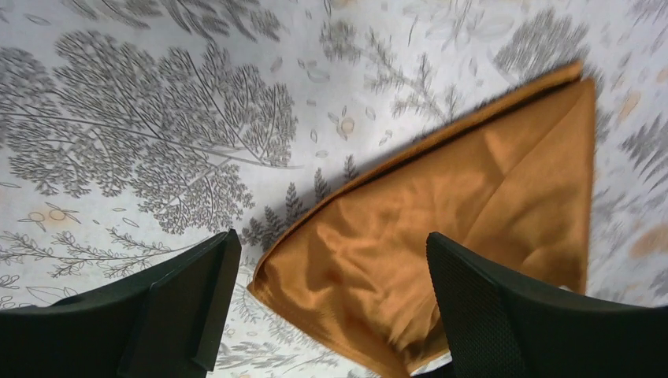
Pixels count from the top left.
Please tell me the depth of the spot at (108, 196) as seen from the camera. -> Approximately 17.4 centimeters.
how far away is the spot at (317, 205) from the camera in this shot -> 20.9 centimeters.
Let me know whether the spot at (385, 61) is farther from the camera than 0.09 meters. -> Yes
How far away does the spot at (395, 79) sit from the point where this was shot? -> Maybe 17.8 centimeters.
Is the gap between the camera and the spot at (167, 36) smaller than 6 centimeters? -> No
